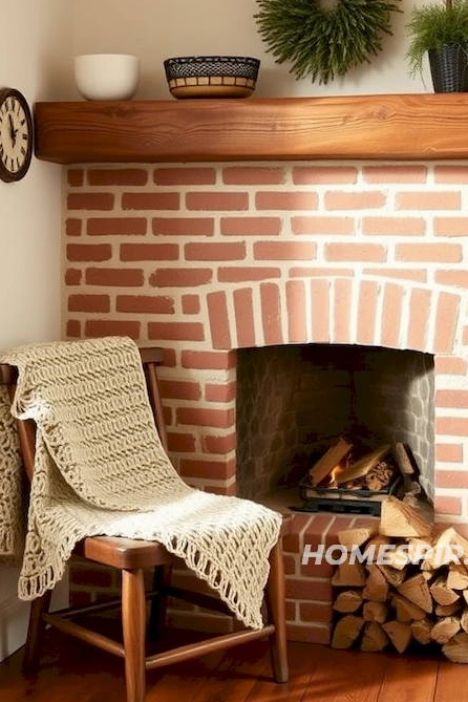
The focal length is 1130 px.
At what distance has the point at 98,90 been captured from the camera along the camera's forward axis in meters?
3.22

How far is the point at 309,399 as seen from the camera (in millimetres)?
4000

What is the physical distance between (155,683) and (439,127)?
5.34 ft

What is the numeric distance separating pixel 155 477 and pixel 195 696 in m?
0.58

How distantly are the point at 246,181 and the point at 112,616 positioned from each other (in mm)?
1379

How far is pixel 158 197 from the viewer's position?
336cm

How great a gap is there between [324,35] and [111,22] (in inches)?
27.3

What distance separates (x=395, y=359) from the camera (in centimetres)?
385

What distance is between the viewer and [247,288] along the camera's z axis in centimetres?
331

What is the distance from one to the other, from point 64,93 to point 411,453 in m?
1.62

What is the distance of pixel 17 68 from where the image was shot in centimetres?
308

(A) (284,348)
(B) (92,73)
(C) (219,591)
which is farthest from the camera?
(A) (284,348)

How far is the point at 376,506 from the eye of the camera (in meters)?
3.51

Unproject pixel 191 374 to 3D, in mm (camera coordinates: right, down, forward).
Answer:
(-127, 69, 3374)

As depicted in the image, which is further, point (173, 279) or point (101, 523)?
point (173, 279)

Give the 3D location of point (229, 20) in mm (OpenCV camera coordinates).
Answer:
(-14, -992, 3358)

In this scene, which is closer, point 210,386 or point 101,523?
point 101,523

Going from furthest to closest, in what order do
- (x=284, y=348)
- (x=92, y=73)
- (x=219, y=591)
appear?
(x=284, y=348), (x=92, y=73), (x=219, y=591)

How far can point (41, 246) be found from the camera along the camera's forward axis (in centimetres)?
328

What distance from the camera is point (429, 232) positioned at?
3.20 meters

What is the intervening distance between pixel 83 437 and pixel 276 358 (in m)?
1.10

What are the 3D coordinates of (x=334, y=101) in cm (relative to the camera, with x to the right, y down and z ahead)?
(27, -67, 303)

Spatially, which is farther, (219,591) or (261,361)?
(261,361)
